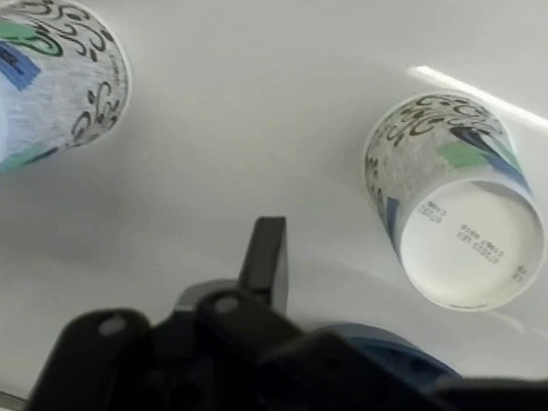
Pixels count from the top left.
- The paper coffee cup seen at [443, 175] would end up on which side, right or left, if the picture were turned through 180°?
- left
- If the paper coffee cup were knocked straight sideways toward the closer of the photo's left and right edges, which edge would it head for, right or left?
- right
